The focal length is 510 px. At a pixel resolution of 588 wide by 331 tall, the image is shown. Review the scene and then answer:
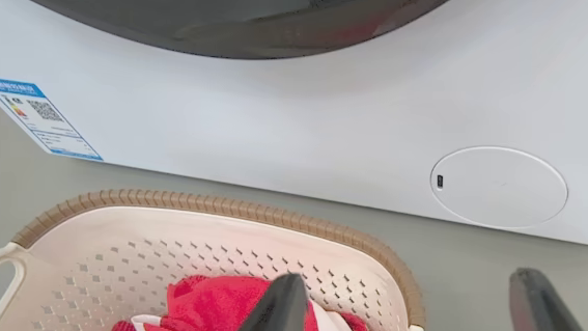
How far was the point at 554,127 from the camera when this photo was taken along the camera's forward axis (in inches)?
12.15

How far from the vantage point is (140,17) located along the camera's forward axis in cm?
31.9

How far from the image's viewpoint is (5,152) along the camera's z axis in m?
0.727

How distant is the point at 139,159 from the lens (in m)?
0.560

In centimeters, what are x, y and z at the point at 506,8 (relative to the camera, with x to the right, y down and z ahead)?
(10.9, -8.2, 25.2)

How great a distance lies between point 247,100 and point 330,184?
11.2 centimetres

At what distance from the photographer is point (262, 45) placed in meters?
0.292

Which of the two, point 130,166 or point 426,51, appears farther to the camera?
point 130,166

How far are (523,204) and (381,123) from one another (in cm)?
13.9

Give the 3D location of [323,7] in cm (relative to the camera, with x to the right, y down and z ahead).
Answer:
(1.5, -7.6, 25.2)

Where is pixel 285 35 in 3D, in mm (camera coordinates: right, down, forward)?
(-3, -68, 278)

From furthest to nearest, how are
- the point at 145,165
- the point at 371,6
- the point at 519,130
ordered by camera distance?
1. the point at 145,165
2. the point at 519,130
3. the point at 371,6

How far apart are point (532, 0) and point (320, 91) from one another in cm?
16.1

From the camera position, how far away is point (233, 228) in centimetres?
36.6

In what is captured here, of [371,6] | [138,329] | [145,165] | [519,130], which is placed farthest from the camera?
[145,165]

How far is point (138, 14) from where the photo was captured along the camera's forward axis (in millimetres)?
318

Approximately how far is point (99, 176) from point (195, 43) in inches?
15.18

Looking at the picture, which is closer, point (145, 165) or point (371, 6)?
point (371, 6)

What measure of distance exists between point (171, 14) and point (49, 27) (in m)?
0.163

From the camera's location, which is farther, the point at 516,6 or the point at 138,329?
the point at 138,329

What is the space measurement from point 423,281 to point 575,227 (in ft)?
0.456

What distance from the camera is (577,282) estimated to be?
15.89 inches

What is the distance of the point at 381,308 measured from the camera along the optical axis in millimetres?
340
